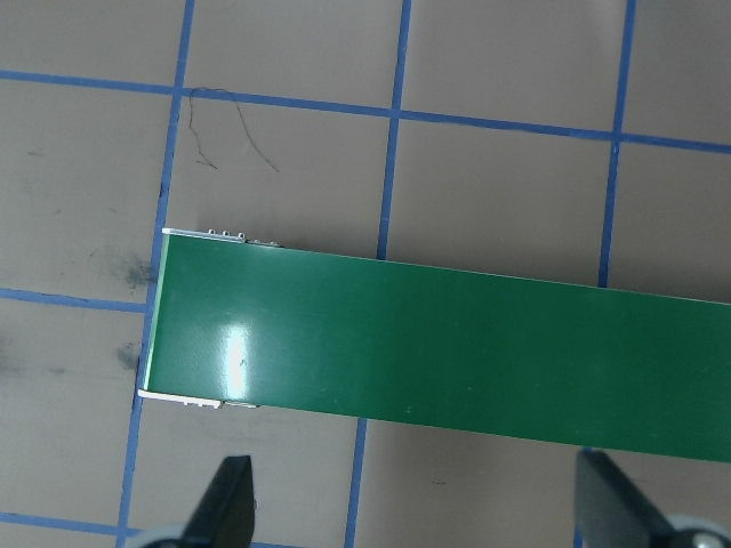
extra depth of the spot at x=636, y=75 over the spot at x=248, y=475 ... 449 mm
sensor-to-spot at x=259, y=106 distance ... 586 mm
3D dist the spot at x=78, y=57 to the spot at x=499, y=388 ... 576 mm
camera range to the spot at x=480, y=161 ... 583 mm
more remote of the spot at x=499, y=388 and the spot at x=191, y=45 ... The spot at x=191, y=45
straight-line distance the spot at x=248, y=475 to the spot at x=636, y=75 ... 619 mm
